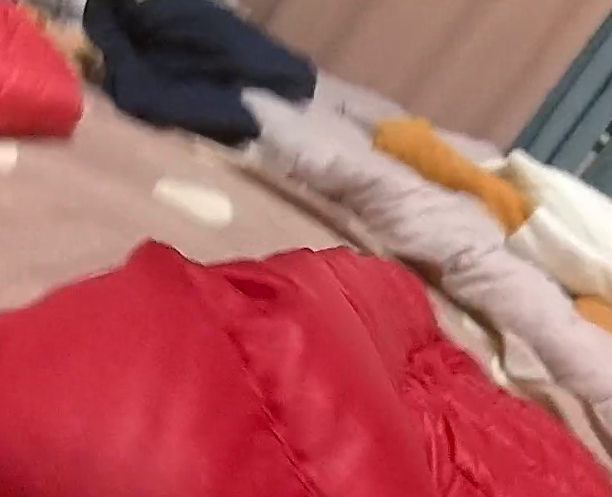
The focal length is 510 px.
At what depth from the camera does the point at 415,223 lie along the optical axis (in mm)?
549

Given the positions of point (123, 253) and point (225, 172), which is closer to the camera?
point (123, 253)

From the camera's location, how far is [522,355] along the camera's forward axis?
1.526 feet

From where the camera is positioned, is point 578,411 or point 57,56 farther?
point 578,411

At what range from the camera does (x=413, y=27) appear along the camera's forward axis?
1333 millimetres

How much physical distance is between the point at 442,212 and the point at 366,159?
0.120 metres

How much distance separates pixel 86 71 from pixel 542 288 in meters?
0.588

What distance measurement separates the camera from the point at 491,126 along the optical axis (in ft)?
4.190

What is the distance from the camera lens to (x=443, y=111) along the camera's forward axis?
4.362ft

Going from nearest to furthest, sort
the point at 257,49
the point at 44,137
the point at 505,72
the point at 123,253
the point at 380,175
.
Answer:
the point at 123,253 < the point at 44,137 < the point at 380,175 < the point at 257,49 < the point at 505,72

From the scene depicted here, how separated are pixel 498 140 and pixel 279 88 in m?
0.772

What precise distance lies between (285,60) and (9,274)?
0.599m

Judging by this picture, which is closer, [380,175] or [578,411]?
[578,411]

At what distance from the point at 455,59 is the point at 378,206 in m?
0.935

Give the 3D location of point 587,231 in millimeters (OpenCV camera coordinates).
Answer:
(402, -44, 660)

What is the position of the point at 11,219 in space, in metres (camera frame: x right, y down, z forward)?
(-0.167, -0.026, 0.259)

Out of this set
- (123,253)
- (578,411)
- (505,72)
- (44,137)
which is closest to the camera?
(123,253)

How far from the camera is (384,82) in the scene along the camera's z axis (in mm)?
1382

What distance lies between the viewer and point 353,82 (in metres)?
1.413

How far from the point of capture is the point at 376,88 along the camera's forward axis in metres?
1.392

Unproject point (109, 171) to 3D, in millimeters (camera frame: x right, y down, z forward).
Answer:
(-152, -66, 379)

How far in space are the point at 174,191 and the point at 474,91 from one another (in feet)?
3.645

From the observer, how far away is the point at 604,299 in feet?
2.134
